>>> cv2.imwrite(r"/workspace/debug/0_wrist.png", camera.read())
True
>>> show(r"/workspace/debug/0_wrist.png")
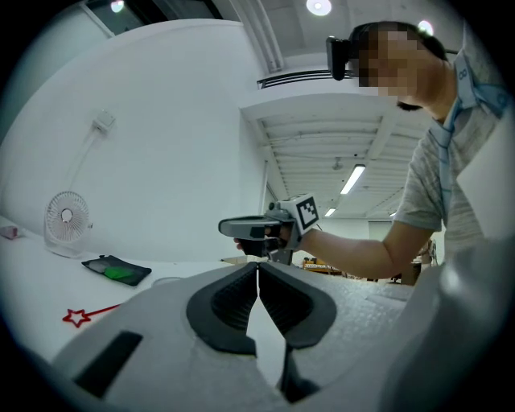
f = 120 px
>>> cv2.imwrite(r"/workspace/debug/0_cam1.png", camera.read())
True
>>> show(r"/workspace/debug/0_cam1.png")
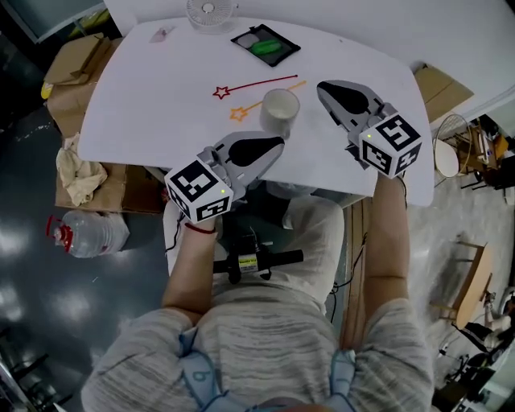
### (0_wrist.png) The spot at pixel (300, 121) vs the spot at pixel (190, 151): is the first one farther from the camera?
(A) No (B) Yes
B

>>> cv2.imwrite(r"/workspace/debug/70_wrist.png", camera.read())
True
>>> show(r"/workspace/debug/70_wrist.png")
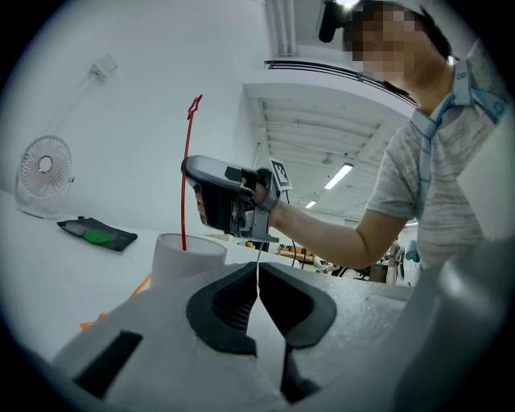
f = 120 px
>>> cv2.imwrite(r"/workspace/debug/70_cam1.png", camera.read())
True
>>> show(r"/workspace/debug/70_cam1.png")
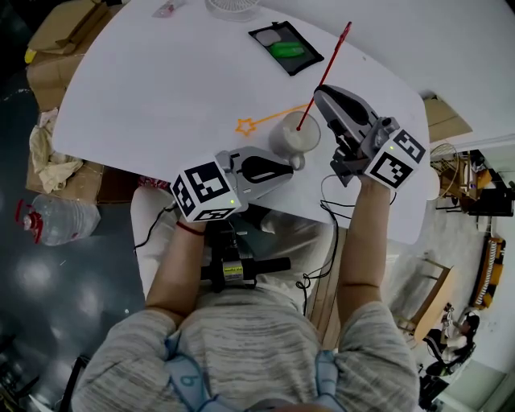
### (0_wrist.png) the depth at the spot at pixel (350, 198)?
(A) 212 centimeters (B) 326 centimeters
B

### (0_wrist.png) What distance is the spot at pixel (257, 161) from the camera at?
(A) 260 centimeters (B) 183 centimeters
B

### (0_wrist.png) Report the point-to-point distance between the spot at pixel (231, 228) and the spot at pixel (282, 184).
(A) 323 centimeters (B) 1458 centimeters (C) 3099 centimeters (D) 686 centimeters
A

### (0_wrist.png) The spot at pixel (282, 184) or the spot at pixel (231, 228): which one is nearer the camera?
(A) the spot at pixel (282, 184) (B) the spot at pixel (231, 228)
B

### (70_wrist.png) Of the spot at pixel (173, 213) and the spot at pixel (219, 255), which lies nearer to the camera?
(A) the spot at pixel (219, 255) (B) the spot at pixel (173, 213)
A

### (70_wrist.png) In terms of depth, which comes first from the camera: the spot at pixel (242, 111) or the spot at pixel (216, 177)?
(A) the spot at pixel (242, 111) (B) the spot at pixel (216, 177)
B

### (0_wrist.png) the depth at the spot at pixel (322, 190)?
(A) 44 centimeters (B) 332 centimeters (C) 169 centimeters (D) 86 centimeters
B

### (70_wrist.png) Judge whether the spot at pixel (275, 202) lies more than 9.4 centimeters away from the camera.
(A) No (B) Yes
B

